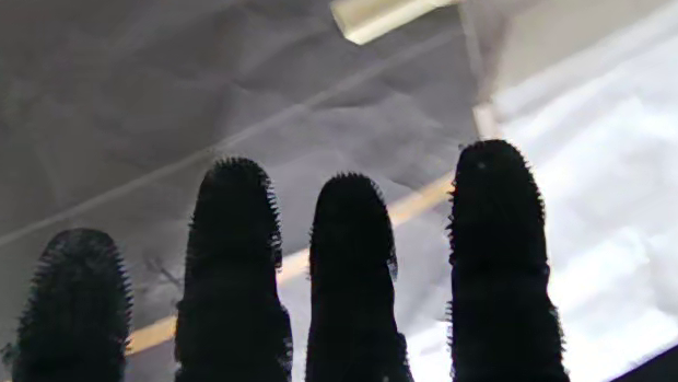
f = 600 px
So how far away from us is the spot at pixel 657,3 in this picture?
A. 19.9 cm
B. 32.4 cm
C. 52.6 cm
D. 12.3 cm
C
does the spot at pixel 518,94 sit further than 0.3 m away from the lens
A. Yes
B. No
A
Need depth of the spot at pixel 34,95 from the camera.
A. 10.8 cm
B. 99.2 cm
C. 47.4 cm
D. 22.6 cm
C
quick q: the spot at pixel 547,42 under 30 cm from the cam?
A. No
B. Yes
A
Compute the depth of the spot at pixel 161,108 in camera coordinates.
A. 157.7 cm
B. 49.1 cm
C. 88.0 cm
B
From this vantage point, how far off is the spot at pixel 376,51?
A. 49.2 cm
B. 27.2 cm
A
